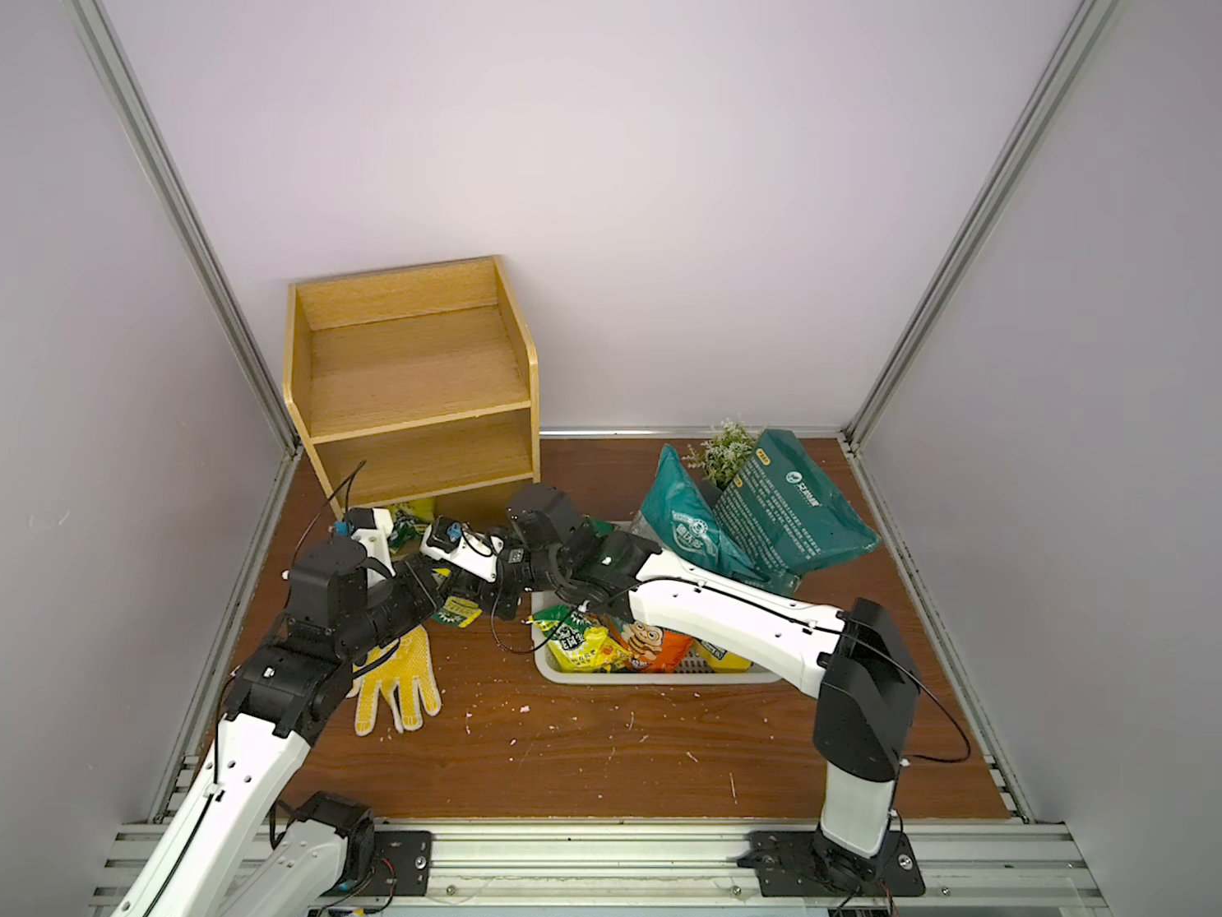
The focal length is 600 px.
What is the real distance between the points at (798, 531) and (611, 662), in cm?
31.1
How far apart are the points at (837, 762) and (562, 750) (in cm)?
42.5
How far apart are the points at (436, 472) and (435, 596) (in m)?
0.361
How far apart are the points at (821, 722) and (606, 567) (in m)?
0.223
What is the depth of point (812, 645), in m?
0.478
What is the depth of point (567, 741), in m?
0.853
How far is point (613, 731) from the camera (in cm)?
85.8
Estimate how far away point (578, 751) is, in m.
0.845
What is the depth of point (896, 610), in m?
0.996
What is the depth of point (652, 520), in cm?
81.4
